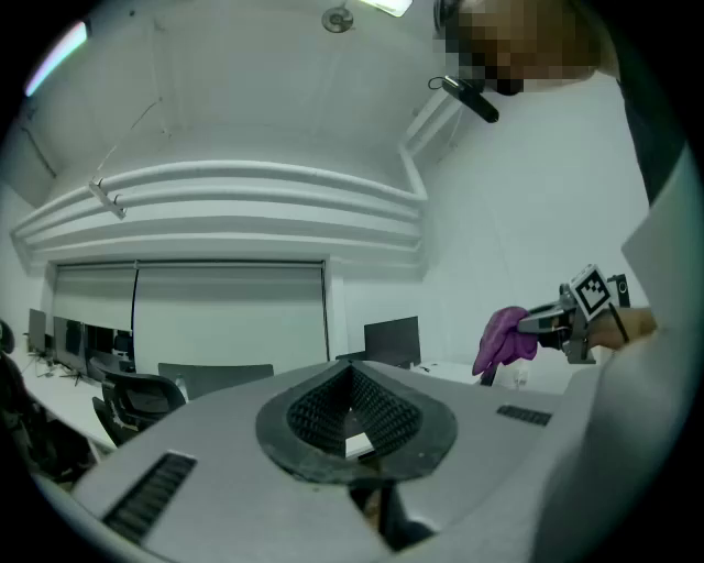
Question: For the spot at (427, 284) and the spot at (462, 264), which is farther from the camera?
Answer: The spot at (427, 284) is further.

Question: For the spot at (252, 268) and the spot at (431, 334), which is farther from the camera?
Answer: The spot at (431, 334) is further.

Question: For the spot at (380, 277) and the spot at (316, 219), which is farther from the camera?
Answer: The spot at (380, 277) is further.

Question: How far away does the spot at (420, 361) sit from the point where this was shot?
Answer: 1.37 m from the camera.

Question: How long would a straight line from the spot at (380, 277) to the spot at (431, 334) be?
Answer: About 0.82 m.

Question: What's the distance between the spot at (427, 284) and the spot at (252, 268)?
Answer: Roughly 1.69 m.

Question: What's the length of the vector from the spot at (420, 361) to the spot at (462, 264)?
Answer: Just about 0.98 m.

